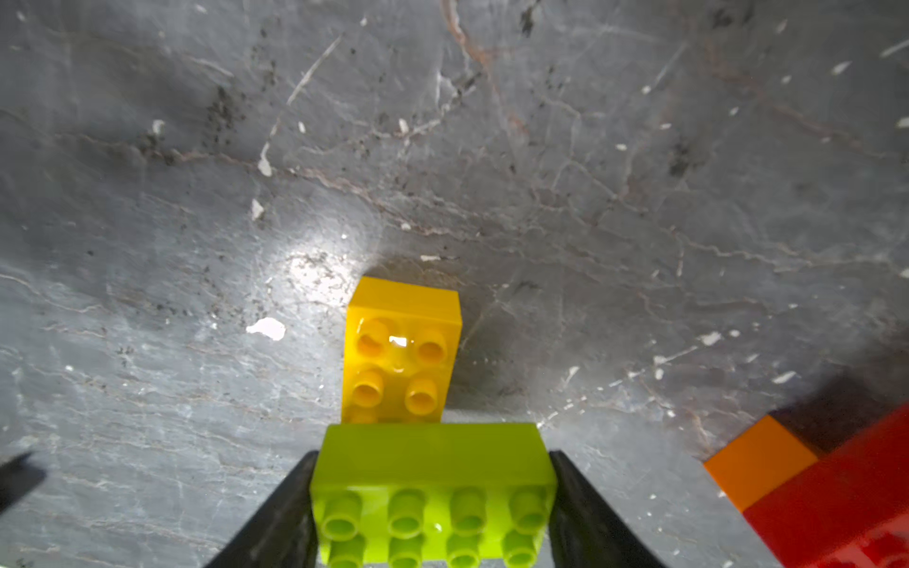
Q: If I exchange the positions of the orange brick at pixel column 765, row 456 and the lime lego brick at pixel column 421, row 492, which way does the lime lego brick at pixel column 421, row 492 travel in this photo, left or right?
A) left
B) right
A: B
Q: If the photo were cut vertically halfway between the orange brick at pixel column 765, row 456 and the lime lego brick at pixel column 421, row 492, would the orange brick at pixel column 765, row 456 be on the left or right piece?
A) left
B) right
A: B
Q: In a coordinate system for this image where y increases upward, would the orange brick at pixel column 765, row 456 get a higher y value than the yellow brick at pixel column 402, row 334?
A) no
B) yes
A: A
